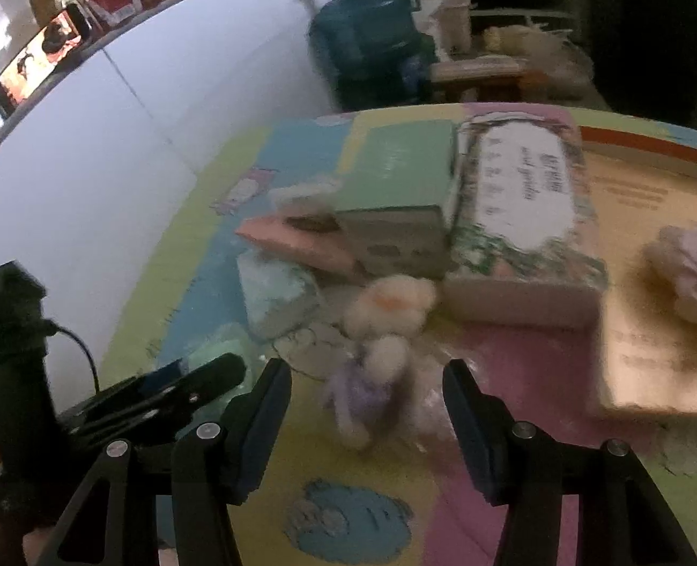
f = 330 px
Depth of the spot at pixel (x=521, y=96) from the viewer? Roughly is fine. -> 68 cm
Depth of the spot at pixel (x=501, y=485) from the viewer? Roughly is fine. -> 6 cm
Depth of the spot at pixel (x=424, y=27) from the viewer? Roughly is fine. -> 87 cm
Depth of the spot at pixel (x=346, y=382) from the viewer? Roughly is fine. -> 15 cm
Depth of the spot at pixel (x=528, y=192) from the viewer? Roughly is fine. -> 15 cm
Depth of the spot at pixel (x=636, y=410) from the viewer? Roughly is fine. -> 10 cm
